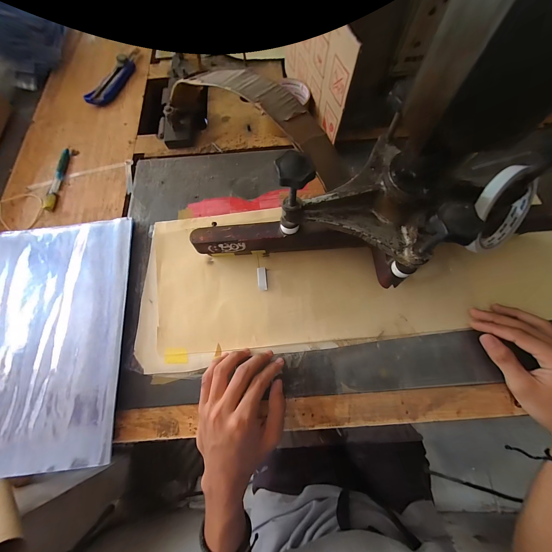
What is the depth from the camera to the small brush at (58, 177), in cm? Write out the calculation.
Opposite edges: (68, 148), (47, 211)
Actual size parallel to the image plane ≈ 11.6 cm
Size in pixels = √((68 - 47)² + (211 - 148)²) = 66 px
Focal length ≈ 240 px
Distance from the camera = focal length × actual size / size in pixels = 240 × 11.6 / 66 = 42.2 cm
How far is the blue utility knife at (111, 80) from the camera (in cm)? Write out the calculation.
Opposite edges: (137, 48), (89, 104)
Actual size parallel to the image plane ≈ 15.6 cm
Size in pixels = √((137 - 89)² + (104 - 48)²) = 74 px
Distance from the camera = focal length × actual size / size in pixels = 240 × 15.6 / 74 = 50.6 cm
